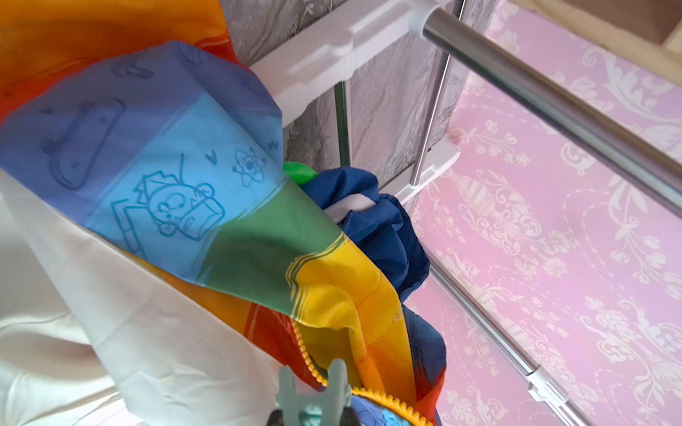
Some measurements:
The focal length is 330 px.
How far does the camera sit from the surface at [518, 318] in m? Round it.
0.84
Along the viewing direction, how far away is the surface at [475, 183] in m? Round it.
0.73
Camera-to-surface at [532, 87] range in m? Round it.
0.26
